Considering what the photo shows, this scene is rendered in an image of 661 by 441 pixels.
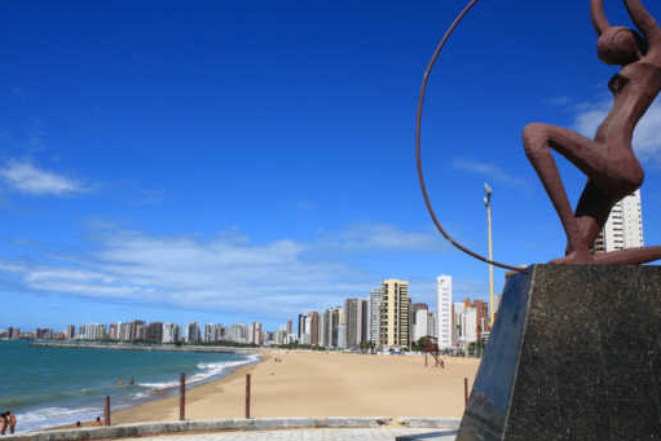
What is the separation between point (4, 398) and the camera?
3512 centimetres

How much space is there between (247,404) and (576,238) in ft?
34.2

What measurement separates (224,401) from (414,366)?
33306 mm

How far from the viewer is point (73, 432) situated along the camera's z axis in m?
11.2

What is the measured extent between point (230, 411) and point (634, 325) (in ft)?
77.2

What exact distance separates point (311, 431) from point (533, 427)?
8372 millimetres

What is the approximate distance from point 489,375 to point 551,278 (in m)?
1.28

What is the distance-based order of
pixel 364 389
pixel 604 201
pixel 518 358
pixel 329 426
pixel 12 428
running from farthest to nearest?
pixel 364 389 > pixel 12 428 > pixel 329 426 > pixel 604 201 > pixel 518 358

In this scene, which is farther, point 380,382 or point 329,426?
point 380,382

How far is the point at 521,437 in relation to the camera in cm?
515

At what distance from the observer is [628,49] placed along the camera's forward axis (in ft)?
21.7

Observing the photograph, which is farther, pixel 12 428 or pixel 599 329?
pixel 12 428

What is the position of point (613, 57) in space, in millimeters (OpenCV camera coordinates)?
(3137, -1803, 6746)

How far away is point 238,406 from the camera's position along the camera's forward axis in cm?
2900

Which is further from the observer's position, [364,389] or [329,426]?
[364,389]

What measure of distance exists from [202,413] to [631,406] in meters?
23.0

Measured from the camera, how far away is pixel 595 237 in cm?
641

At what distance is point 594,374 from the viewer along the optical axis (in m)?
5.32

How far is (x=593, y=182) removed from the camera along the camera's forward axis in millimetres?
6568

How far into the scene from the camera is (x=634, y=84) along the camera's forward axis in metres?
6.52

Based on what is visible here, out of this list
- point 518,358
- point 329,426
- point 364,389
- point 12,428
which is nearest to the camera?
point 518,358

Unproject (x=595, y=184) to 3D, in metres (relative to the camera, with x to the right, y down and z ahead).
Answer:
(2.85, -0.39, 6.53)

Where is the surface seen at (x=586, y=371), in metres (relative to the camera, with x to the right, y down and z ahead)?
(2.27, 1.34, 5.34)
